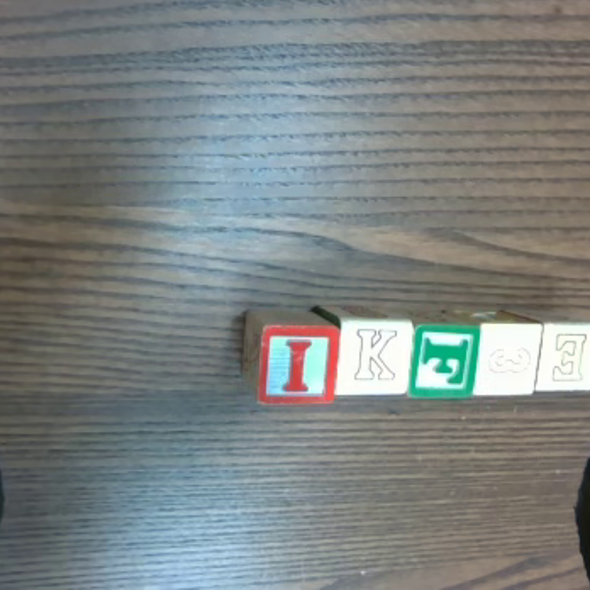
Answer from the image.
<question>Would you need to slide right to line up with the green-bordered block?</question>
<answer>Yes.</answer>
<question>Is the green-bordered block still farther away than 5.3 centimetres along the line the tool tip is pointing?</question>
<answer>Yes.</answer>
